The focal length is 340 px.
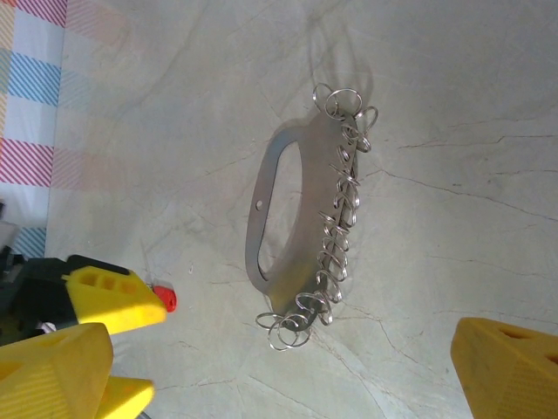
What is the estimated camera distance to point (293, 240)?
0.24m

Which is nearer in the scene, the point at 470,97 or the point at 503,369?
the point at 503,369

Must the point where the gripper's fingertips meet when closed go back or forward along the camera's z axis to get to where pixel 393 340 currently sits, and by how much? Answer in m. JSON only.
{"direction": "forward", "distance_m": 0.096}

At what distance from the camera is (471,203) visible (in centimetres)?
16.8

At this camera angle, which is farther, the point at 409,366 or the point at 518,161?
the point at 409,366

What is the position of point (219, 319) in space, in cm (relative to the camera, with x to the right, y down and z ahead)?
(-4.7, 9.2, 29.2)

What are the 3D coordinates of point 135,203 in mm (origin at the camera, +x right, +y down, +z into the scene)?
(-170, -8, 416)

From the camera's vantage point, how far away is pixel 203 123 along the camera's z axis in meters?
0.33

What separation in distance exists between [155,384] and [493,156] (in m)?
0.36

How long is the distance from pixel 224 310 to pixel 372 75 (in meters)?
0.21

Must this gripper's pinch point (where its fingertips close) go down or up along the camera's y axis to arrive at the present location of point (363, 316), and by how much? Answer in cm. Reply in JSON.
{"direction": "down", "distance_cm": 2.7}

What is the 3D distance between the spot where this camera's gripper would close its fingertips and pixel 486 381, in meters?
0.05

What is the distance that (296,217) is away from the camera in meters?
0.24

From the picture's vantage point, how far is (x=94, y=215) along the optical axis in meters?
0.51

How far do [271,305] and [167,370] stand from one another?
16.4 cm

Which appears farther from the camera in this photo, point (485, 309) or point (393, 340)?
point (393, 340)

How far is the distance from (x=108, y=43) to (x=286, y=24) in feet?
1.26

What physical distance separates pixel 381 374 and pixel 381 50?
0.19 m

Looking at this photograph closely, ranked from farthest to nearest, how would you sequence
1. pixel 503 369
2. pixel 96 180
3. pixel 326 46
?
1. pixel 96 180
2. pixel 326 46
3. pixel 503 369

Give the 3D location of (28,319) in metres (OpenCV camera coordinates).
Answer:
(-0.144, 0.064, 0.198)

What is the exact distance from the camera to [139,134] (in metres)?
0.42

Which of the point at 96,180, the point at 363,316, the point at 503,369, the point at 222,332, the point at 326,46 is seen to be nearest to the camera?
the point at 503,369

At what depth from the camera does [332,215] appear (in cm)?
22.1

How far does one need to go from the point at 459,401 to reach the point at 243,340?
0.509ft

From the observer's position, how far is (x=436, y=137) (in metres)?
0.18

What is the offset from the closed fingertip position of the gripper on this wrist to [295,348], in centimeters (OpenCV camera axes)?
(1.2, 6.0, 14.2)

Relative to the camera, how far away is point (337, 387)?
210 millimetres
